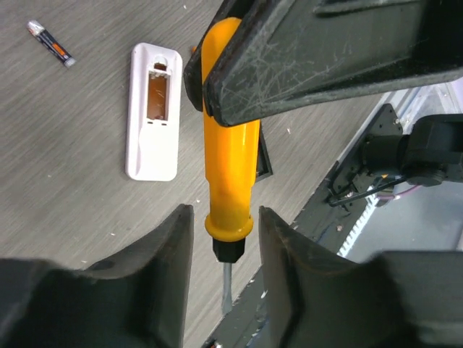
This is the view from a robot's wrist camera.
- Teleop here, how wide is the remote so I can set the jaws (cm)? Number only.
= 4.9
- Report the depth value at the remote. Give it in cm. Number only.
= 27.1
- Need to know how long the remote is before moving on. Give it in cm. Number only.
= 13.1
- How far is the screwdriver @ (231,167) located from the remote @ (151,138) (cm)? Number only.
= 19.7
